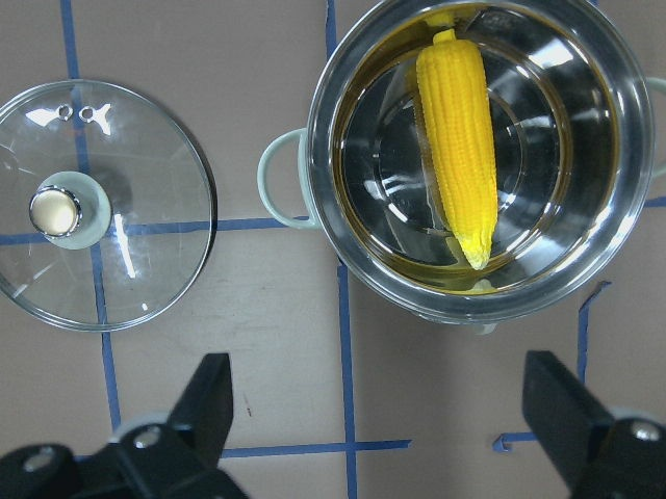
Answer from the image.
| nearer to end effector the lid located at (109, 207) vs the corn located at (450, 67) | corn |
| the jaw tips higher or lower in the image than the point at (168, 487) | higher |
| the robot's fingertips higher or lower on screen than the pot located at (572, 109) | lower |
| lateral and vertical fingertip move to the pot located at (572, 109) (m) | right: 0.162, up: 0.098 |
